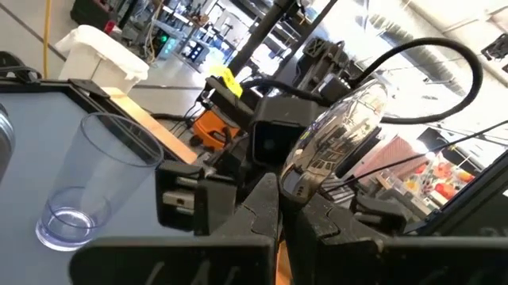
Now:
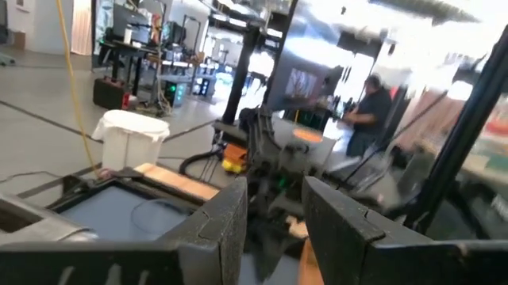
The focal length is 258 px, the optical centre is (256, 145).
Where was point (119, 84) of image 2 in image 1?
[107, 8]
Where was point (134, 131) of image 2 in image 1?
[108, 59]
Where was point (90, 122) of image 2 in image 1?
[59, 34]
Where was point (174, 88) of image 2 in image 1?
[165, 39]
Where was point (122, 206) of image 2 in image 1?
[68, 120]
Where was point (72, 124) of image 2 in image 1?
[35, 27]
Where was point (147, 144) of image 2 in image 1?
[117, 79]
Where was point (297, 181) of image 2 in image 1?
hidden
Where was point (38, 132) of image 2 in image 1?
out of view
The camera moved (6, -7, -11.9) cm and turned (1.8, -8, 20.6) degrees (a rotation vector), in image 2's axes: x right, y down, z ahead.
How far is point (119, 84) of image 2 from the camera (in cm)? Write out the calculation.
Same point in image 1: (107, 8)
Lens distortion: small
Corrected for the turn = (107, 8) rotated by (-1.8, 8, -20.6) degrees = (120, 77)
Parallax in y = 77 − 84 = -7 px, too small to triangulate
Depth ≈ 359.2 cm
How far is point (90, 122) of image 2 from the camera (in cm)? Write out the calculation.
Same point in image 1: (59, 34)
Lens distortion: small
Corrected for the turn = (59, 34) rotated by (-1.8, 8, -20.6) degrees = (90, 115)
Parallax in y = 115 − 122 = -7 px, too small to triangulate
Depth ≈ 305.0 cm
